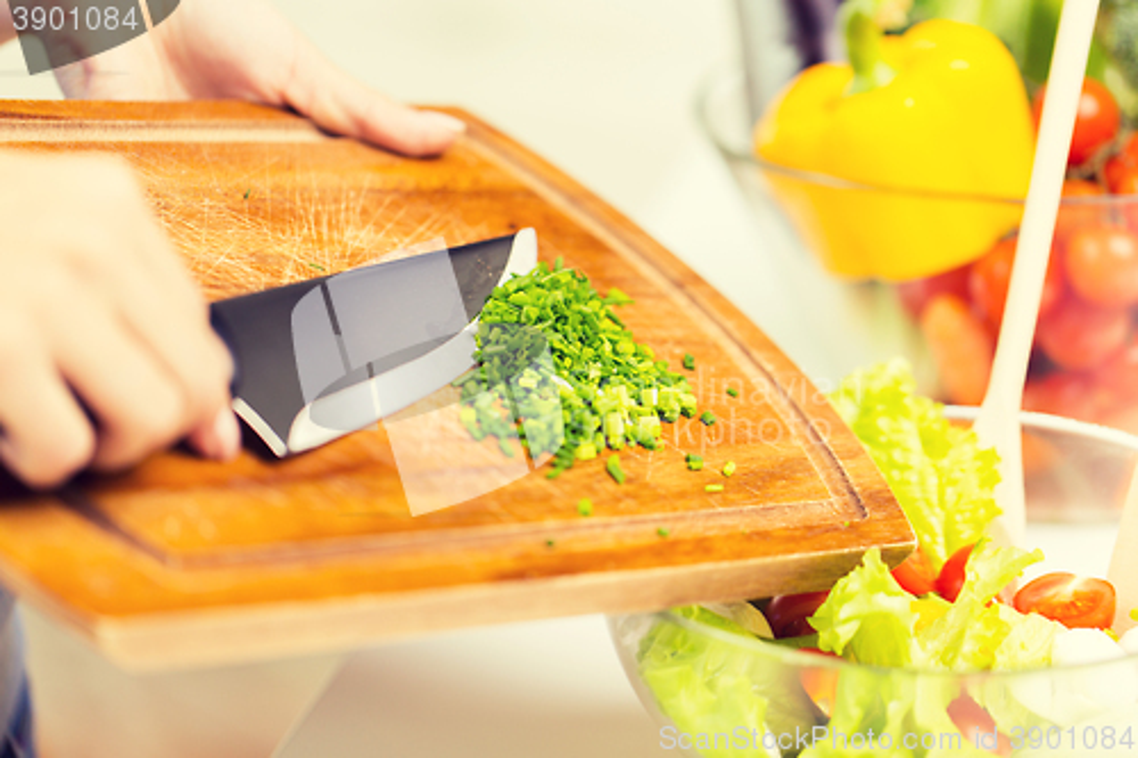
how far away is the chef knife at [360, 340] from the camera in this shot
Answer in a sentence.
I'd say 58.3 cm.
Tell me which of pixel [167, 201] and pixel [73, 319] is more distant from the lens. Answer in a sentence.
It's pixel [167, 201].
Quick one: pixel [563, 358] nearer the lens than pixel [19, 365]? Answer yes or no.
no
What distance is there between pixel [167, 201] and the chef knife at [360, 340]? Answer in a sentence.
My estimate is 14.3 cm.
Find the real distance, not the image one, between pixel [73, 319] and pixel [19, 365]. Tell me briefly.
~2.2 cm
